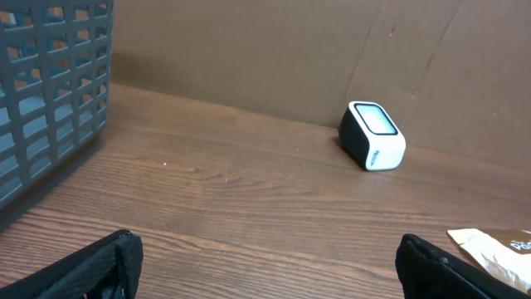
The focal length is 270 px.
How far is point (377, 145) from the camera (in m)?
0.47
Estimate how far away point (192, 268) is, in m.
0.26
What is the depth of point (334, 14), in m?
0.52
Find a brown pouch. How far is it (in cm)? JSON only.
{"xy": [498, 248], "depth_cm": 33.8}
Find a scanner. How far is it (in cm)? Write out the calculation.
Location: (372, 135)
Edge pixels: (345, 111), (399, 164)
Size in the image = √((399 - 345)² + (164 - 111)²) = 76 px
True size ≈ 14.3 cm
Depth = focal length × true size / size in the image = 270 × 14.3 / 76 = 50.8 cm
